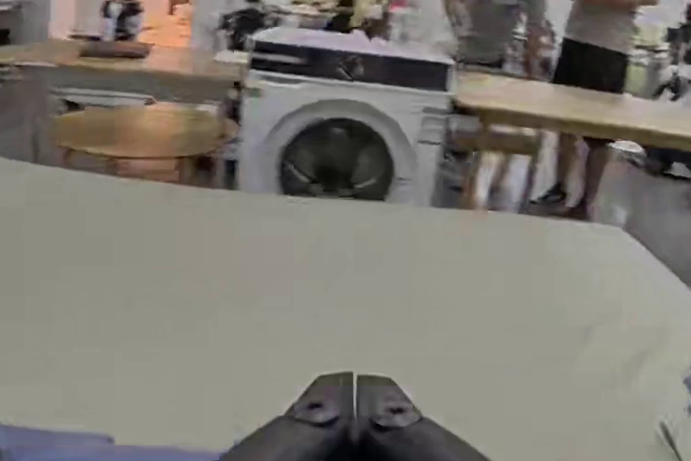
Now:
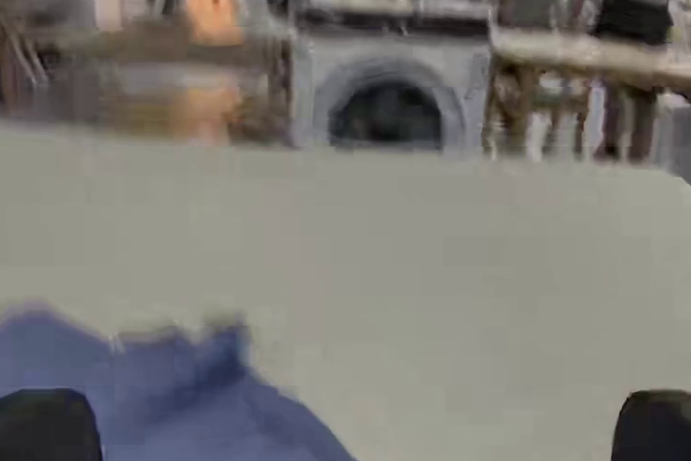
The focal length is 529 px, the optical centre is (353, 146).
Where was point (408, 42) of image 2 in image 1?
[364, 84]
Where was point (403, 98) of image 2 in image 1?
[355, 137]
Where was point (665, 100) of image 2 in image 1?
[619, 146]
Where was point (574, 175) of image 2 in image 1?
[528, 238]
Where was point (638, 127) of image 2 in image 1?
[589, 168]
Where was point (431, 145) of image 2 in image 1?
[381, 188]
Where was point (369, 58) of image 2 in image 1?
[323, 97]
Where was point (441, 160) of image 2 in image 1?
[391, 217]
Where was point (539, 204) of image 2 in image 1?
[490, 271]
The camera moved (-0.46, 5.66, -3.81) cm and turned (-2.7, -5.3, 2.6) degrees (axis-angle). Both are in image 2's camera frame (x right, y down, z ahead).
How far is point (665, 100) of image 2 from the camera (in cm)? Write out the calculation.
Match in image 1: (619, 146)
Lens distortion: too large to triangulate
Estimated depth ≈ 238.0 cm
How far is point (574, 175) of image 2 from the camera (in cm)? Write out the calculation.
Match in image 1: (528, 238)
Lens distortion: too large to triangulate
Estimated depth ≈ 103.8 cm
